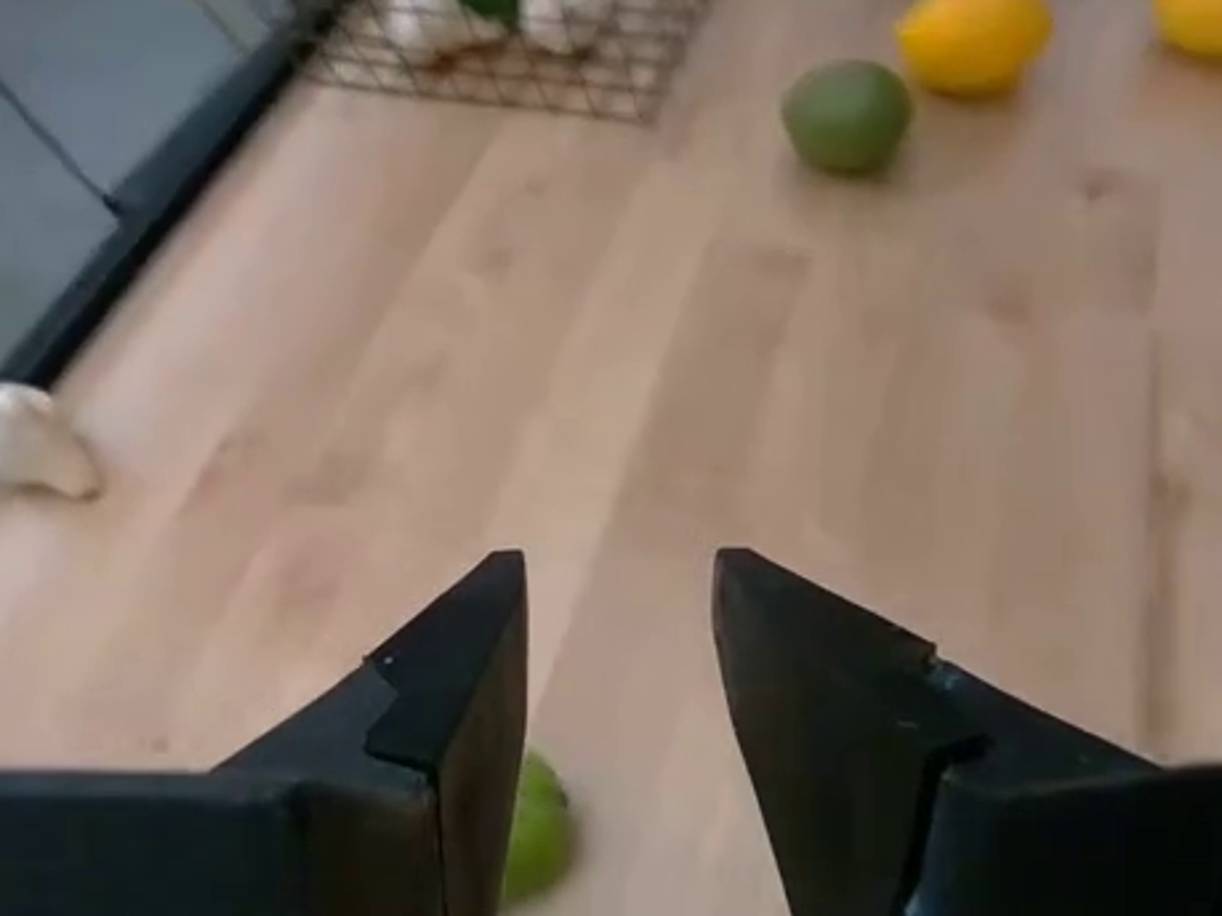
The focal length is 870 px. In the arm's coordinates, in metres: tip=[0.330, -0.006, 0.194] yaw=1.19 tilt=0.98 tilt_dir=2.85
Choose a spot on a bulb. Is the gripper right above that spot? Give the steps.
Bulb: pixel (17, 443)
Going straight down, the gripper lands at: (657, 886)
Gap right in the picture ≈ -0.267 m
Gap up in the picture ≈ 0.177 m
Picture right, in the arm's axes = (cos(yaw), sin(yaw)) = (cos(1.19), sin(1.19)) = (0.372, 0.928)
Picture up, in the arm's axes = (-sin(yaw), cos(yaw)) = (-0.928, 0.372)
Move = gap right · picture right + gap up · picture up = -0.267 · (0.372, 0.928) + 0.177 · (-0.928, 0.372) = (-0.264, -0.182) m
Target = tip + move = (0.330, -0.006) + (-0.264, -0.182) = (0.066, -0.188) m
Distance to move = √((-0.264)² + (-0.182)²) = 0.321 m
Lined up (within 0.02 m)? 0.321 ≥ 0.02, so no
